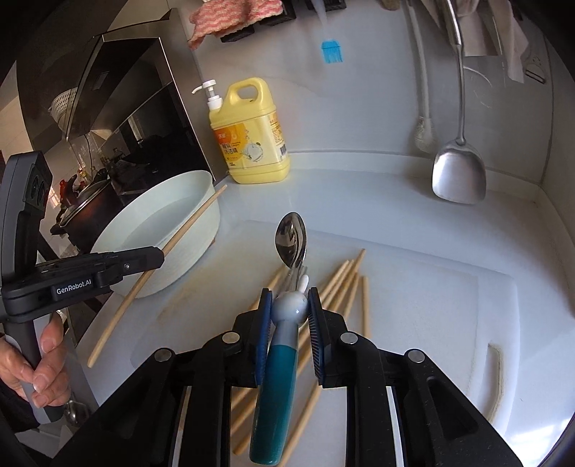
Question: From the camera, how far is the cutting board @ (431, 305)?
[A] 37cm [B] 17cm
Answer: [B] 17cm

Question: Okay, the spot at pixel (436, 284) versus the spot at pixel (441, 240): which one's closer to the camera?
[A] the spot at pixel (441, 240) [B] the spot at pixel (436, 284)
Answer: [B] the spot at pixel (436, 284)

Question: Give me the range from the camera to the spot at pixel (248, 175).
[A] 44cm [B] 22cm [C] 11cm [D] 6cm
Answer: [A] 44cm

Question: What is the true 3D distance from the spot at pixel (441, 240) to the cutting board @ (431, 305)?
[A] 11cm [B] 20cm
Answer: [A] 11cm

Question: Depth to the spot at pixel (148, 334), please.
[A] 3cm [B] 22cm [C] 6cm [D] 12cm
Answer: [B] 22cm

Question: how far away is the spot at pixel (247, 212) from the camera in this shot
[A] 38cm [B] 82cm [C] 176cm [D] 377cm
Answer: [A] 38cm

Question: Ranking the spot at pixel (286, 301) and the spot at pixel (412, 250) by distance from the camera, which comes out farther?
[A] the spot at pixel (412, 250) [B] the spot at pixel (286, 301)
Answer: [A] the spot at pixel (412, 250)

